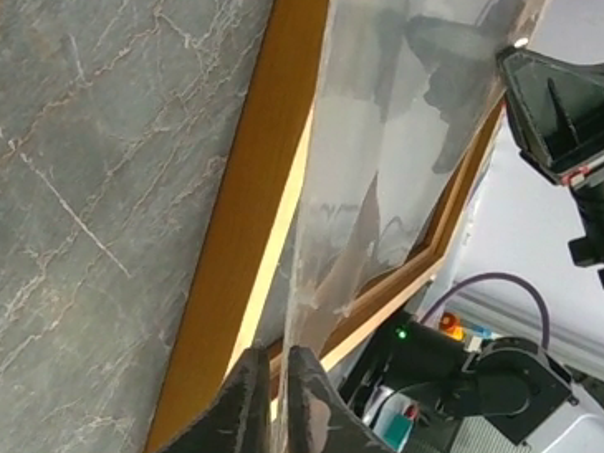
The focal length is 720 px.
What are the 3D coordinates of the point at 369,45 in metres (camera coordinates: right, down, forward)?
(0.026, -0.071, 0.287)

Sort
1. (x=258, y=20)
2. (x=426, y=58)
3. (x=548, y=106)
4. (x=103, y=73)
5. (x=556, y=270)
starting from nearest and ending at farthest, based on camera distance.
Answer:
(x=103, y=73)
(x=258, y=20)
(x=426, y=58)
(x=548, y=106)
(x=556, y=270)

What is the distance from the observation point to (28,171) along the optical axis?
13.9cm

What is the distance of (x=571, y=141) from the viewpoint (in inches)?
18.79

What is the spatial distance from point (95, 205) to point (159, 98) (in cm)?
3.0

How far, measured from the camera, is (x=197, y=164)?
20.0 cm

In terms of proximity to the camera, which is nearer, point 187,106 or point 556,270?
point 187,106

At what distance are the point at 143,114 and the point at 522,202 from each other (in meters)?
0.73

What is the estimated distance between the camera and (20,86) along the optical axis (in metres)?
0.13

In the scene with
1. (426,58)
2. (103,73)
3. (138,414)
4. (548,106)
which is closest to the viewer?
(103,73)

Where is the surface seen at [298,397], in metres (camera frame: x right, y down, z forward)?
(-0.001, 0.026, 0.107)

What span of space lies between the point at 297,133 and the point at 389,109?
6.07 inches

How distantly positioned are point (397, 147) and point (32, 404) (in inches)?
10.34

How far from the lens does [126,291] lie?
192mm

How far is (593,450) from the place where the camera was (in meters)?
0.54

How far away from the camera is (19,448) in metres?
0.17

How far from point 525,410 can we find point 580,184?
0.19m

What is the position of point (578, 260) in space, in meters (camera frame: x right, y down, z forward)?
(0.213, 0.027, 0.555)

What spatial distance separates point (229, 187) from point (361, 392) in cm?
41.2

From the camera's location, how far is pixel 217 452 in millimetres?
87

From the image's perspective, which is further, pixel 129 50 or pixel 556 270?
pixel 556 270

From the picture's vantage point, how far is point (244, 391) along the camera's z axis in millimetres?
111

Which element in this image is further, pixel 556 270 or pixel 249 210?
pixel 556 270
